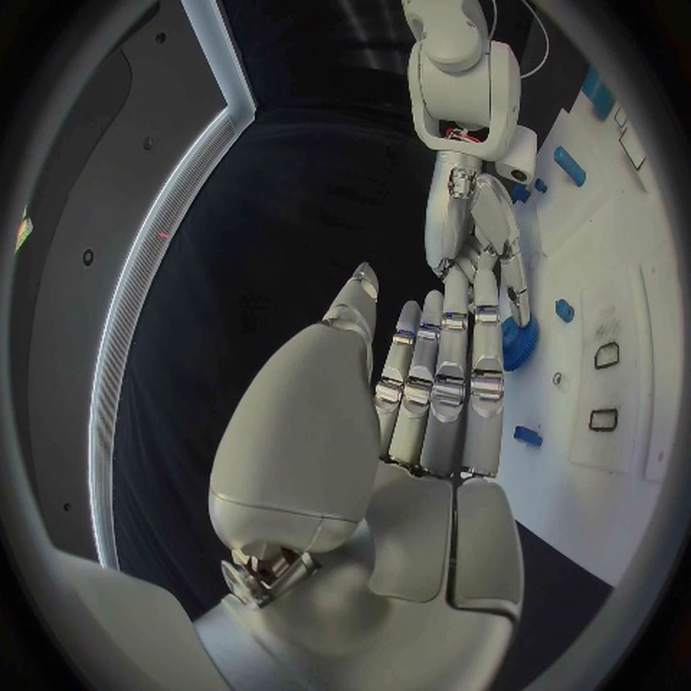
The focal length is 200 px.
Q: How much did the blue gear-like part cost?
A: The photo doesn't show what it cost.
Q: depth of pixel x=327, y=134
Answer in centimetres. Just the number.
A: 82.4
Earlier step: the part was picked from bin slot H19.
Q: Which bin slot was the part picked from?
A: The part was picked from bin slot H19.
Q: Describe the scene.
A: A wrist camera looks along a pale robotic hand with jointed fingers, and another robotic hand and arm are visible beyond it. To the right is a white surface with scattered blue parts and dark outlined shapes. Dark fabric and a bright light strip are on the left.
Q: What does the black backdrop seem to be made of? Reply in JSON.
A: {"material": "fabric"}
Q: Am I right that pixel x=262, y=315 is closer to the camera than the gear at x=518, y=344, or not?
A: No
